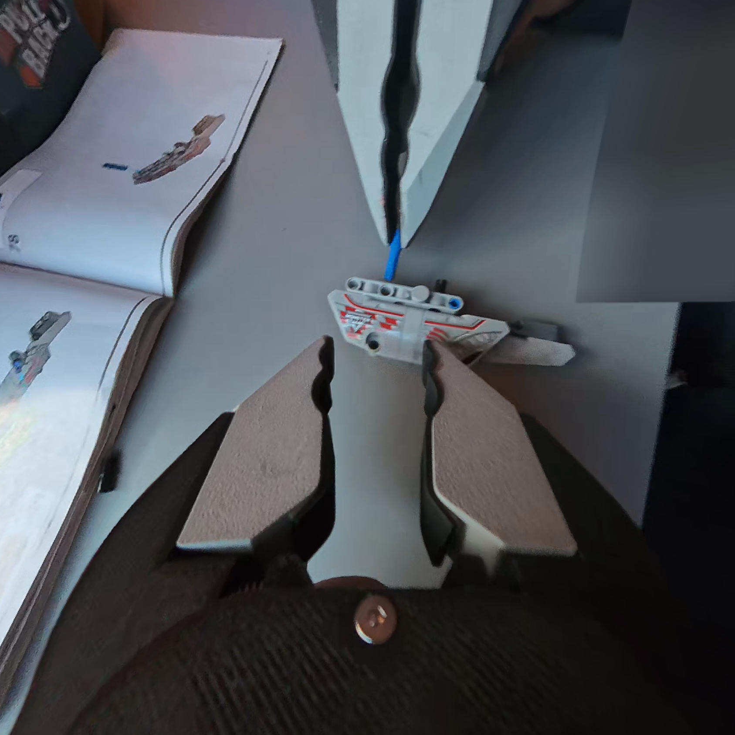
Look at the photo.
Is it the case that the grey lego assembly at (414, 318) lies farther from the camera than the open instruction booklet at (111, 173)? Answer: No.
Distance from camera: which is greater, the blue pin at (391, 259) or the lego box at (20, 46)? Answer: The lego box.
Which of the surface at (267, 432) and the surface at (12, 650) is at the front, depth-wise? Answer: The surface at (267, 432).
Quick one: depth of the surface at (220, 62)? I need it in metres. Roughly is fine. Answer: 0.24 m.
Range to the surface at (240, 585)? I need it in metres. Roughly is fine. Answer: 0.06 m.
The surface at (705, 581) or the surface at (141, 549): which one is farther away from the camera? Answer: The surface at (705, 581).
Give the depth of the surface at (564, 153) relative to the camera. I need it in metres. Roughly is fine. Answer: 0.19 m.
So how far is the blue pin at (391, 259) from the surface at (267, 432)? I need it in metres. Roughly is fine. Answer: 0.11 m.
